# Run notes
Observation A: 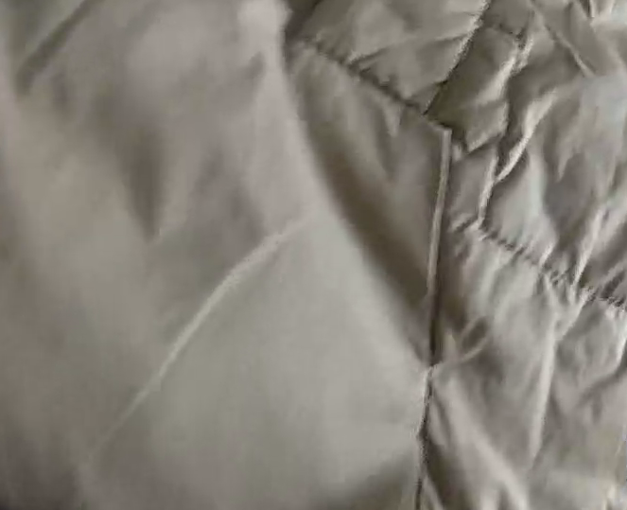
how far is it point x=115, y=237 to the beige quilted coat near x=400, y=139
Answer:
Roughly 6.1 cm in a straight line.
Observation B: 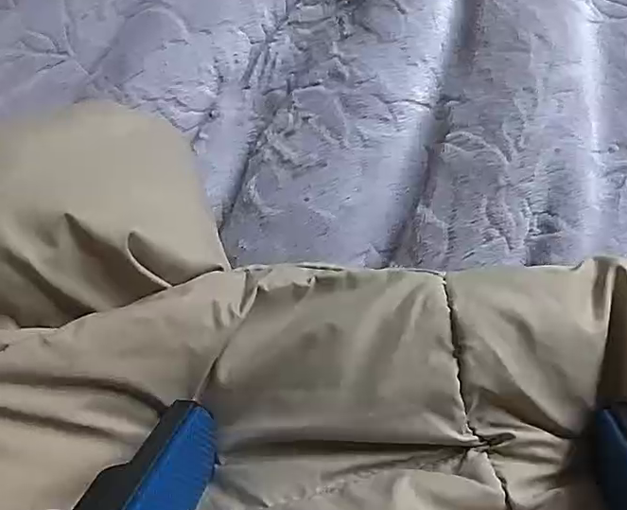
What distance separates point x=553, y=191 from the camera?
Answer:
That's 15.9 cm.
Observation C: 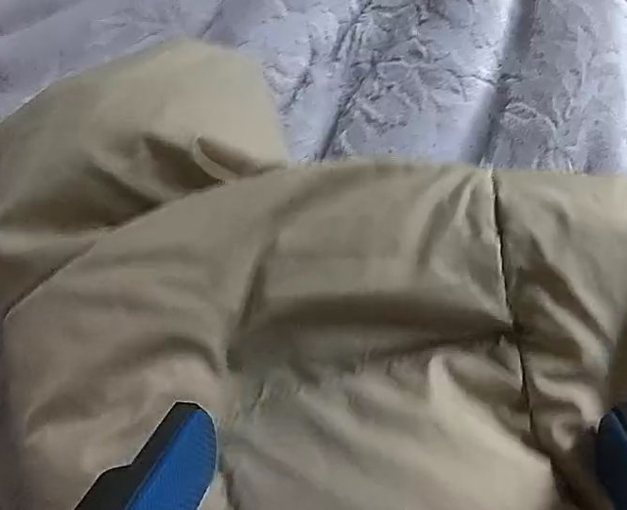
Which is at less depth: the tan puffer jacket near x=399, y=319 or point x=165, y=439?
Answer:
Point x=165, y=439, I think.
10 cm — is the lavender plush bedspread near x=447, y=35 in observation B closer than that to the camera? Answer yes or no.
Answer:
No.
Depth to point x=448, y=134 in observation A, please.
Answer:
About 12.1 cm from the camera.
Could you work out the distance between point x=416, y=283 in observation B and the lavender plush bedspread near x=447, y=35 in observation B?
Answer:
Looks like 12.0 cm.
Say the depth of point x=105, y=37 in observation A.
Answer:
Looks like 9.0 cm.
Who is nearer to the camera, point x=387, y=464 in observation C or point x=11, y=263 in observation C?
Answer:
It's point x=387, y=464 in observation C.
